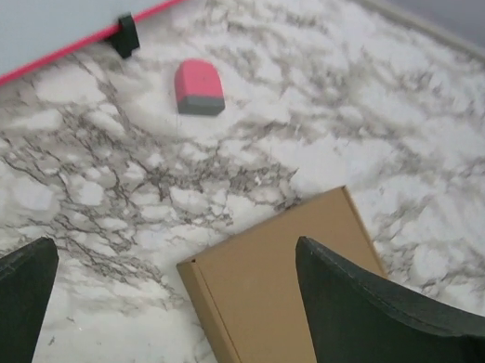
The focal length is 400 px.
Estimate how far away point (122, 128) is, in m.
0.361
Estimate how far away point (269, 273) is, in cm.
35.2
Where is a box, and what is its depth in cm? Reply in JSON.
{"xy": [238, 276], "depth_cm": 33.8}
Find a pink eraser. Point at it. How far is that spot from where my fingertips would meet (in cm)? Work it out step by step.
Where the fingertips would meet: pixel (174, 246), depth ≈ 14.9 cm
Pink eraser: pixel (197, 79), depth ≈ 38.6 cm
Forward = object depth - fingertip depth = 38.6 - 14.9 = 23.7 cm
Right of the fingertips ≈ 1.0 cm
Down from the fingertips ≈ -13.0 cm
Straight-line distance = sqrt(forward^2 + right^2 + down^2) = sqrt(23.7^2 + 1.0^2 + (-13.0)^2) = 27.0 cm
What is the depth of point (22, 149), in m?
0.319
